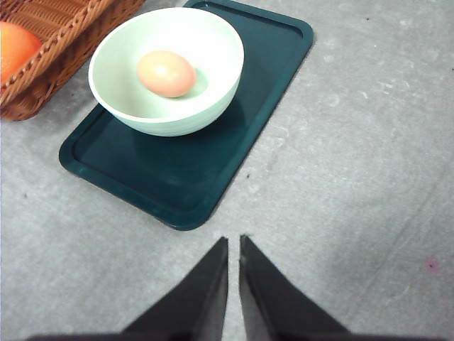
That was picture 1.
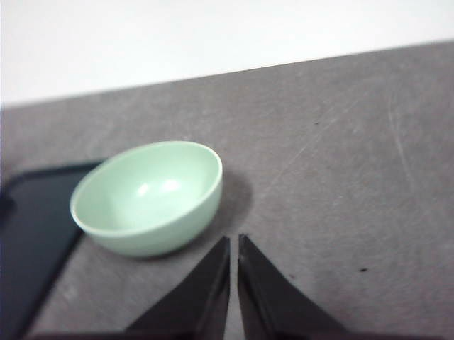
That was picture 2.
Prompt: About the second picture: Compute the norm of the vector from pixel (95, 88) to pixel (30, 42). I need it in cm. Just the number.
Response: 15.2

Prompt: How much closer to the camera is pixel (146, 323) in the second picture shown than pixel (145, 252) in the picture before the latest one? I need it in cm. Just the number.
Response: 19.4

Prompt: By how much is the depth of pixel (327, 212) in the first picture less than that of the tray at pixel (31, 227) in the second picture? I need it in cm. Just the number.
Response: 8.4

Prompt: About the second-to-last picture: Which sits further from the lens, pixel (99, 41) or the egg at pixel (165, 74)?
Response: pixel (99, 41)

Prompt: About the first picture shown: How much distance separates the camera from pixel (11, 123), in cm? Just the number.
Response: 33.5

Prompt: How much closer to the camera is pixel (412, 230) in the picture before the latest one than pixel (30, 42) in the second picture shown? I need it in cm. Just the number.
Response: 42.5

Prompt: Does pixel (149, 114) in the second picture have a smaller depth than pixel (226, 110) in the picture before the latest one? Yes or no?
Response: no

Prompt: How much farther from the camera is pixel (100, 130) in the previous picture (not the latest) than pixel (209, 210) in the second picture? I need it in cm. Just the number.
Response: 5.0

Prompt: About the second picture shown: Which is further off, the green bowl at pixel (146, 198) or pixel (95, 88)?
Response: pixel (95, 88)

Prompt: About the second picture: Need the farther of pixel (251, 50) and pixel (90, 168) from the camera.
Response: pixel (251, 50)

